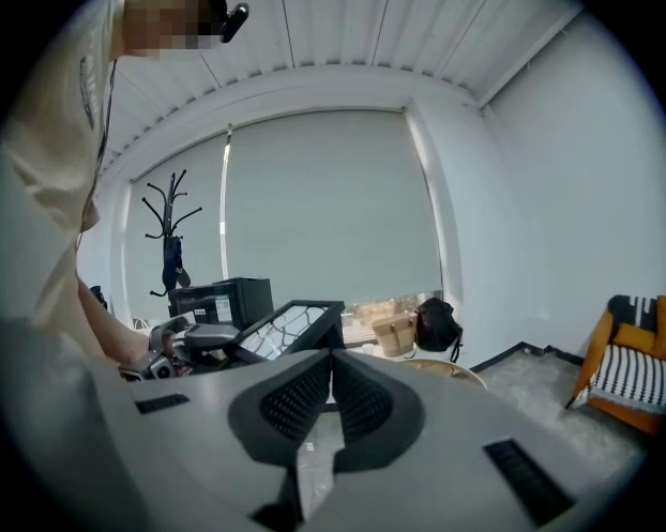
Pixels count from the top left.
[INFO] distance camera to the point at [356, 202]: 89.1 cm
[INFO] the point at [373, 276] observed depth: 90.1 cm
[INFO] the point at [206, 342] depth from viewpoint: 14.6 cm
[INFO] the point at [467, 267] camera distance: 76.9 cm
